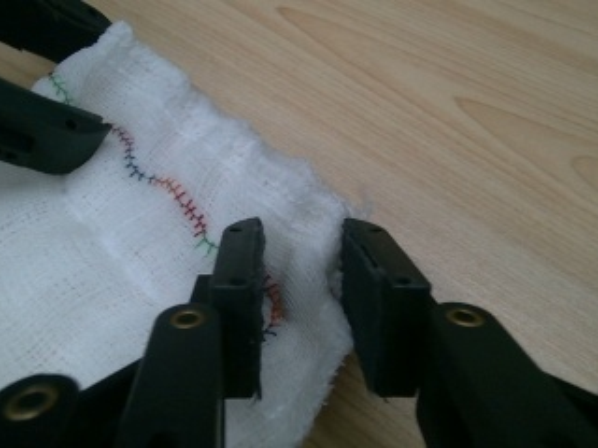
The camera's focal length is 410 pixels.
From the camera's viewpoint, the farther of the point at (225, 307) and the point at (204, 131) is the point at (204, 131).
The z-distance from the camera to the point at (273, 327) is 9 cm.
In this image, the depth of the point at (451, 189) is roughly 13 cm.
Comparing how far the point at (432, 381) and the point at (380, 183) are from the camera, the nearer is the point at (432, 381).
The camera is separated from the point at (531, 208) by 12 cm.
